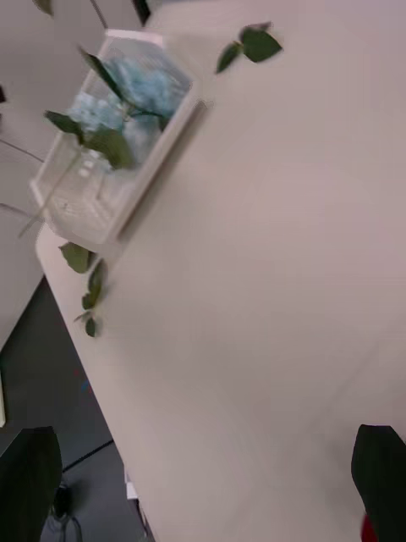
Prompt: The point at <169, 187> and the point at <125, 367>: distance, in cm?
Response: Looks like 31.7cm.

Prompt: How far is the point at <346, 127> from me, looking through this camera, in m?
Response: 0.386m or so.

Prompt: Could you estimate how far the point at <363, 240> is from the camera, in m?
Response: The depth is 0.339m.

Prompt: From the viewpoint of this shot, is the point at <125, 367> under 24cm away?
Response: No.

